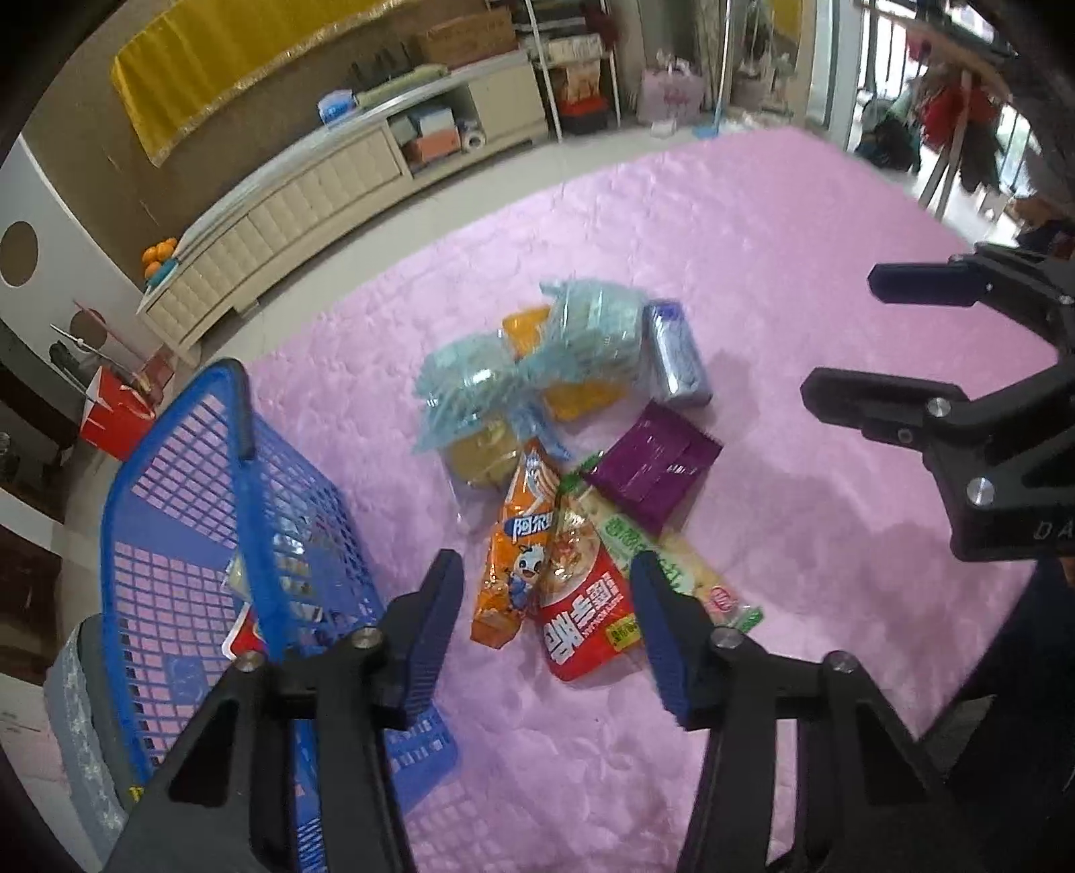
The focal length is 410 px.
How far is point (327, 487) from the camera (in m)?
0.25
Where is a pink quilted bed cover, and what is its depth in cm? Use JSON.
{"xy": [766, 232], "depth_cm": 31.5}
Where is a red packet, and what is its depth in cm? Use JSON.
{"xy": [588, 620], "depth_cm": 20.2}
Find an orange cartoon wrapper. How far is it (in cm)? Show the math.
Location: (521, 538)
Endpoints: (490, 538), (547, 550)
Size in the image = √((547 − 490)² + (550 − 538)²) = 58 px
True size ≈ 3.0 cm
Distance from the camera = focal length × true size ÷ size in the image = 410 × 3.0 ÷ 58 = 21.2 cm
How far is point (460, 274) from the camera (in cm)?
35.9
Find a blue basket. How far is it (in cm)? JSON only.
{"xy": [210, 483], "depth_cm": 22.6}
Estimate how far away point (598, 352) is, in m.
0.24
